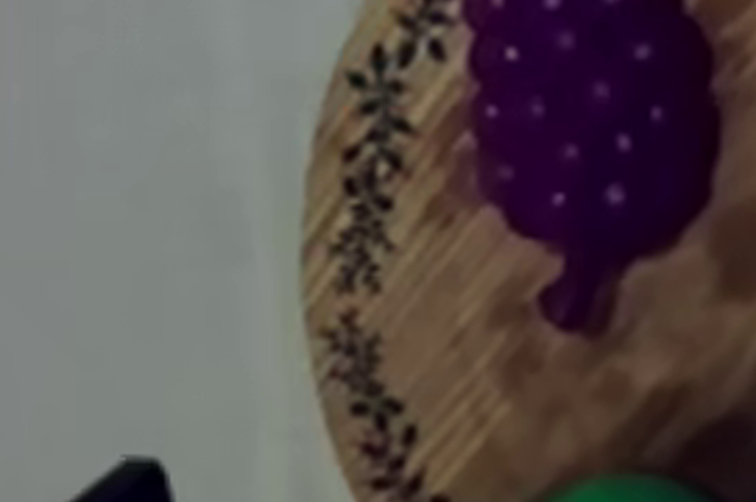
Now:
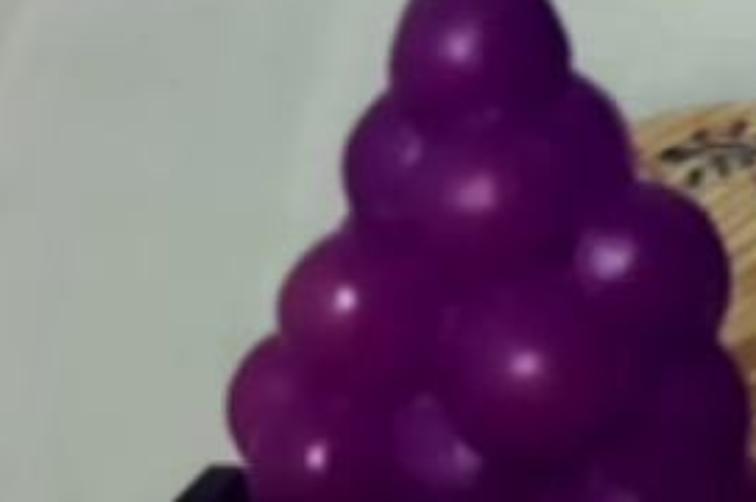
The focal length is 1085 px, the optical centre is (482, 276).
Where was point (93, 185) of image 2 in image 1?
[37, 123]
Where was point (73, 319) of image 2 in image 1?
[61, 258]
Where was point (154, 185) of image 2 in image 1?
[91, 96]
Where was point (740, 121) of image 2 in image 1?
out of view
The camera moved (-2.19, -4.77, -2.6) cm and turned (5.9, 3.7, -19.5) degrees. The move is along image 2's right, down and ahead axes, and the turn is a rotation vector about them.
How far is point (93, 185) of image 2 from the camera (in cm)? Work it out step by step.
Match in image 1: (37, 123)
Lens distortion: too large to triangulate
Depth by eye ≈ 46.2 cm
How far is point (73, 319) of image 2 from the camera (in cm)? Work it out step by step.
Match in image 1: (61, 258)
Lens distortion: too large to triangulate
Depth by eye ≈ 45.6 cm
